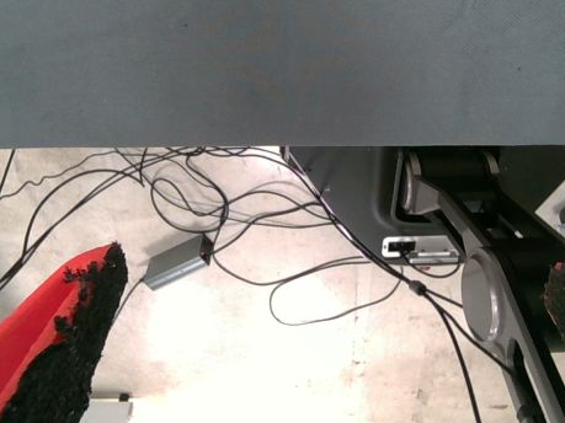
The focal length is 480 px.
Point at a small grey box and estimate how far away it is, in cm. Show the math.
Location: (188, 256)
Endpoints: (144, 277), (212, 246)
Apparent size = sqrt((212 - 144)^2 + (277 - 246)^2) = 75 px
Physical size: about 23.2 cm
Distance = focal length * physical size / apparent size = 480 * 23.2 / 75 = 148.5 cm
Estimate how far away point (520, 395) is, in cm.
48.3
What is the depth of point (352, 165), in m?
0.943
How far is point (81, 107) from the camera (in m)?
0.239
